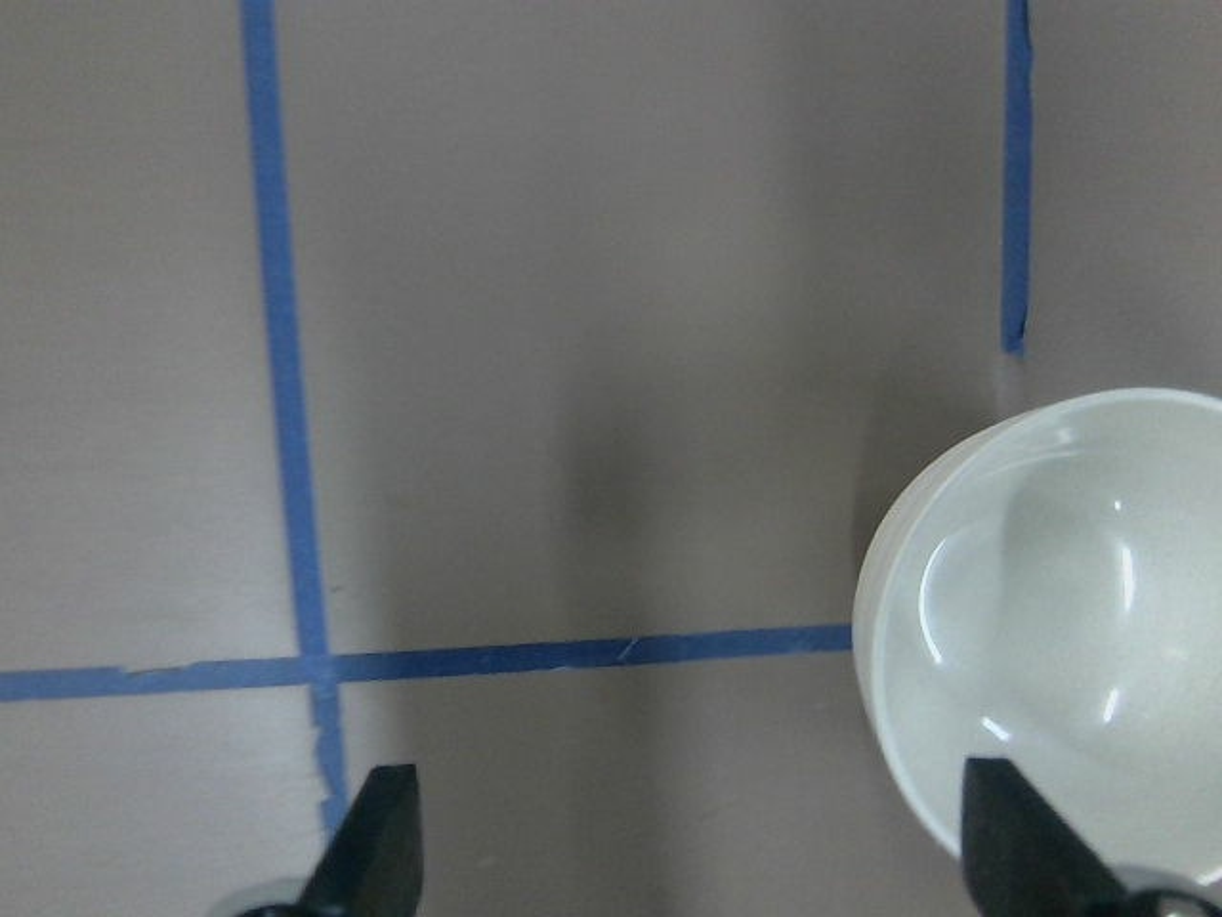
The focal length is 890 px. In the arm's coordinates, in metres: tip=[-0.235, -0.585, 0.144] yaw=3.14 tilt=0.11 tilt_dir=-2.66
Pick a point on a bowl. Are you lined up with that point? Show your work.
Bowl: at (1037, 610)
Where the gripper would land: (616, 604)
Error right in the picture ≈ 0.152 m
Error up in the picture ≈ -0.010 m
Picture right, in the arm's axes = (cos(yaw), sin(yaw)) = (cos(3.14), sin(3.14)) = (-1.000, 0.002)
Picture up, in the arm's axes = (-sin(yaw), cos(yaw)) = (-0.002, -1.000)
Move = error right × picture right + error up × picture up = 0.152 × (-1.000, 0.002) + (-0.010) × (-0.002, -1.000) = (-0.152, 0.010) m
Goal = tip + move = (-0.235, -0.585) + (-0.152, 0.010) = (-0.387, -0.575) m
Distance to move = √((-0.152)² + 0.010²) = 0.152 m
Lined up (within 0.02 m)? 0.152 ≥ 0.02, so no
